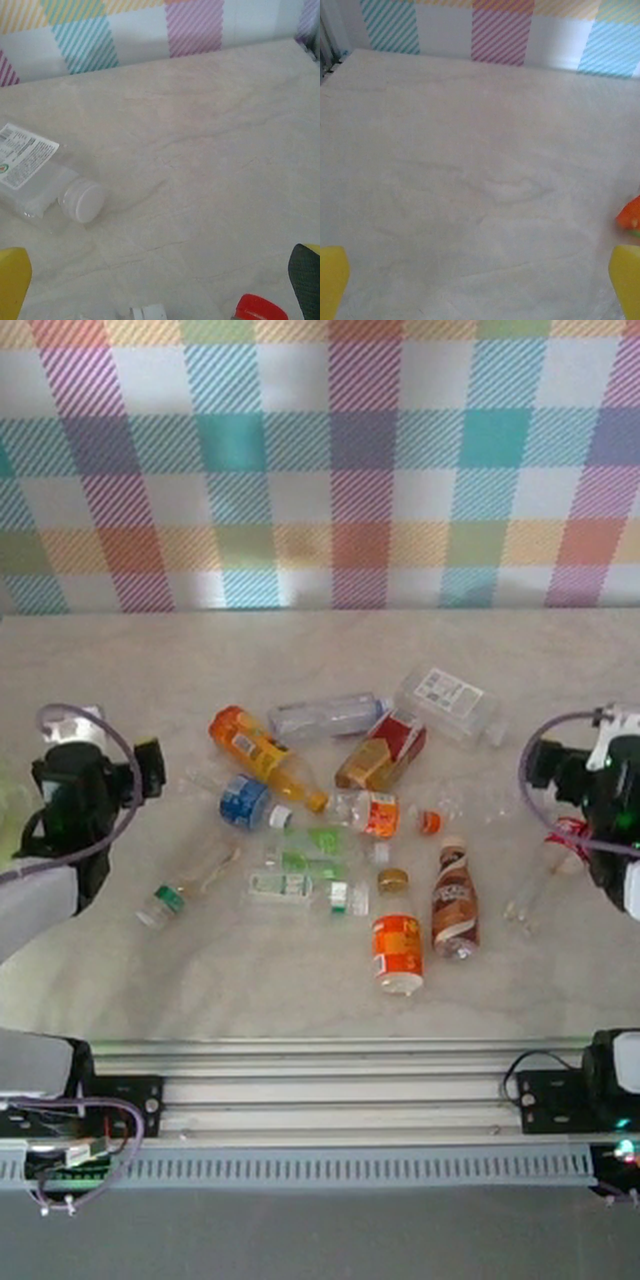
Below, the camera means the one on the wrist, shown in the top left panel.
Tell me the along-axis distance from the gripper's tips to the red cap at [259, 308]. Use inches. 1.4 inches forward.
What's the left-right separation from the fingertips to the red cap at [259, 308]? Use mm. Approximately 62 millimetres right.
